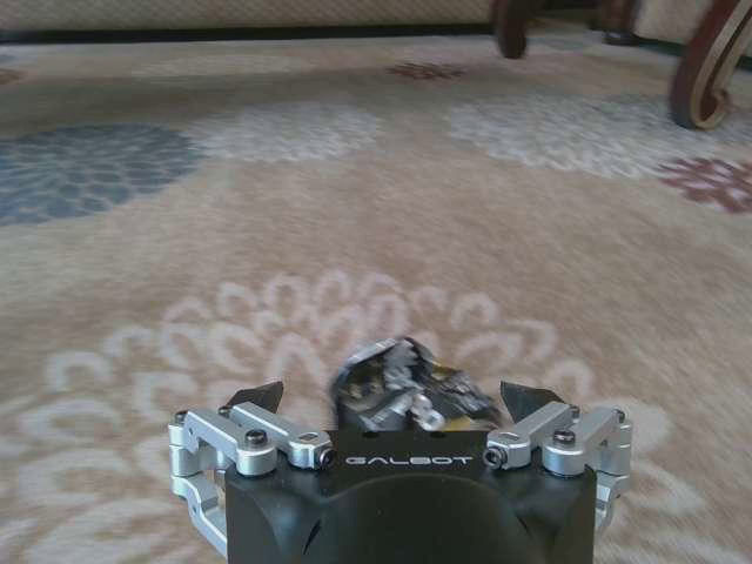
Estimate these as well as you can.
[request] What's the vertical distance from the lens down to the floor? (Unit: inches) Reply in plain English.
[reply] The camera is at 9.6 inches.
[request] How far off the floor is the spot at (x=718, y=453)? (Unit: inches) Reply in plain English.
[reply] Its height is 0.0 inches.
